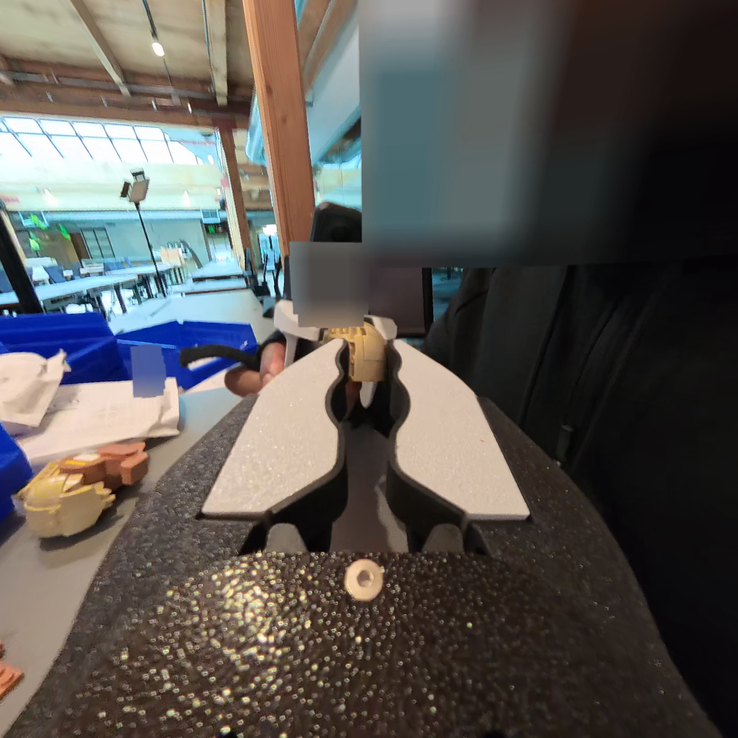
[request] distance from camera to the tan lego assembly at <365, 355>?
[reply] 0.12 metres
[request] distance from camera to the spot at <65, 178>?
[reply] 4.85 metres
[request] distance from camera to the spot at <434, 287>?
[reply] 4.20 metres
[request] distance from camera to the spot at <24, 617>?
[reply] 0.19 metres
